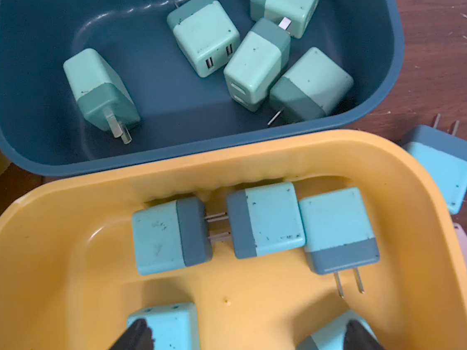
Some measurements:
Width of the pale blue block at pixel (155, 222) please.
roughly 3.1 centimeters
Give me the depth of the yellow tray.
roughly 19.0 centimeters
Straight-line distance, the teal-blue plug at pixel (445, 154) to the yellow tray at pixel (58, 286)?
roughly 27.0 centimeters
